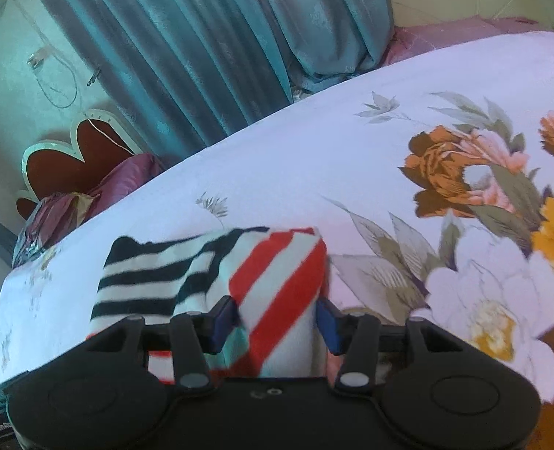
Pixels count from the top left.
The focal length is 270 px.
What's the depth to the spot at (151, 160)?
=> ~142.6 centimetres
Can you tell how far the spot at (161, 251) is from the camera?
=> ~22.3 centimetres
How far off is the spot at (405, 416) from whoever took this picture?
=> ~4.0 centimetres
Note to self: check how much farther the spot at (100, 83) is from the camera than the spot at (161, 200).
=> ~68.4 centimetres
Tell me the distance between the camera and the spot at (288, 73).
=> ~114.0 centimetres
